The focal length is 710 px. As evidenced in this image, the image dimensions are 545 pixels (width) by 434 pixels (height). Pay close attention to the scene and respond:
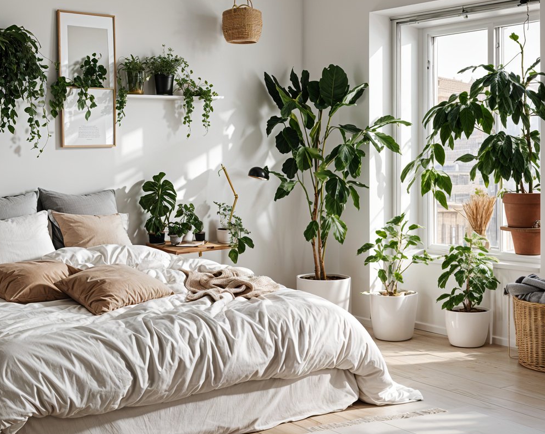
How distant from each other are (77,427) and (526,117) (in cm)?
313

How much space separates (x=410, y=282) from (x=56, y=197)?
2.59 m

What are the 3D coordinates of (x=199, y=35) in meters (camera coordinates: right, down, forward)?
(-0.52, -1.29, 5.07)

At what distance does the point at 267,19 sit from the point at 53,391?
357cm

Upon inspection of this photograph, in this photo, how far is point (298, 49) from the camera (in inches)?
222

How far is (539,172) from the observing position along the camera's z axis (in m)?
4.56

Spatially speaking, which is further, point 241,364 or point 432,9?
point 432,9

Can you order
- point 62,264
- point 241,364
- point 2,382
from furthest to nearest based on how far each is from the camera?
point 62,264, point 241,364, point 2,382

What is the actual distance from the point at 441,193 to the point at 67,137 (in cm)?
250

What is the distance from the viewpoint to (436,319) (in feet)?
16.9

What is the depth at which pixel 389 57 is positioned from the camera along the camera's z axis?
5.32 metres

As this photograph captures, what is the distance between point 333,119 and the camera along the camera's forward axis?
5459mm

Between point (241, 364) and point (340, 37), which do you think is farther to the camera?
point (340, 37)

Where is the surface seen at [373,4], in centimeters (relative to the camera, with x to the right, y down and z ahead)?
(72, -152, 511)

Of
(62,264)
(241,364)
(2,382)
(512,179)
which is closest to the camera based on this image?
(2,382)

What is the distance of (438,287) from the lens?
501 cm

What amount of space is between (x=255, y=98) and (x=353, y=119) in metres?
0.76

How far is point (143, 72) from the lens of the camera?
4749mm

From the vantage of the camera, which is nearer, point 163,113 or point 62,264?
point 62,264

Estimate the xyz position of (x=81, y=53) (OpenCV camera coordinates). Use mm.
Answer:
(-1213, -1042, 4517)

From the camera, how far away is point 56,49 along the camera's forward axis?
444 cm

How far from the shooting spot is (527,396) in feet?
12.2

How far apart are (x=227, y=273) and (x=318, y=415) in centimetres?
90
